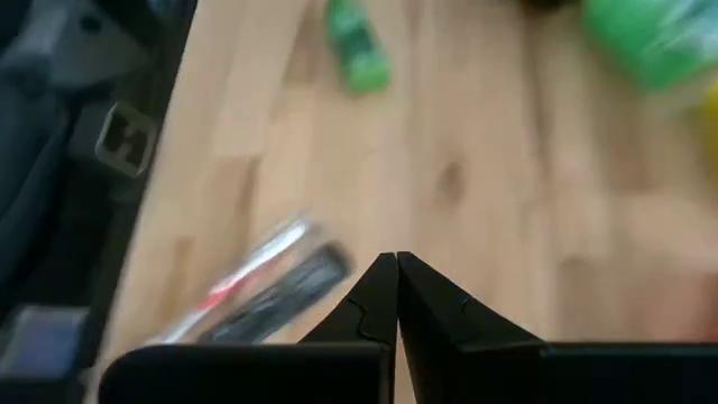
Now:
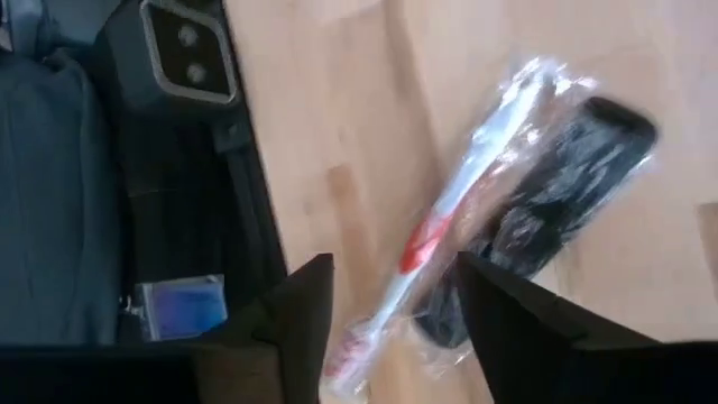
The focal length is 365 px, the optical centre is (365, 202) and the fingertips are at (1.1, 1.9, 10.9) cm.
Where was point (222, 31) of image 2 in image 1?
[153, 135]
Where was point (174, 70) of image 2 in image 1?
[111, 142]
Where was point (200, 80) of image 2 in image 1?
[124, 152]
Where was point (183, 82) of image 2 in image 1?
[113, 149]
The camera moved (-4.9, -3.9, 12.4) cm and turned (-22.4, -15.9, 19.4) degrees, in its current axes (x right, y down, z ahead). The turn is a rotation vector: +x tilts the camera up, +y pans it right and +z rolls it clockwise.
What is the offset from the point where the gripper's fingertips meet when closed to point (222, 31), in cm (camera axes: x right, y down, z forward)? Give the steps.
In image 1: (153, 135)
Lens distortion: small, but the parallax is too slight for a reliable depth
Estimated depth: about 19.8 cm
Right of the camera: about -7.9 cm
Down from the camera: about -9.4 cm
From the fingertips = (right, down, depth) - fingertips = (-7.9, -9.4, 19.8) - (1.1, 1.9, 10.9) = (-9.0, -11.3, 8.9) cm
Between the fingers? no
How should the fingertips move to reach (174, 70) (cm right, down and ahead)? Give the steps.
In image 1: (111, 142)
Lens distortion: small, but the parallax is too slight for a reliable depth
Estimated depth: about 16.6 cm
Right of the camera = (x - centre x) * depth / focal length = (174 - 365) * 16.6 / 365 = -8.7 cm
Down from the camera = (y - centre y) * depth / focal length = (70 - 202) * 16.6 / 365 = -6.0 cm
From the fingertips = (right, down, depth) - fingertips = (-8.7, -6.0, 16.6) - (1.1, 1.9, 10.9) = (-9.8, -7.9, 5.7) cm
Between the fingers? no
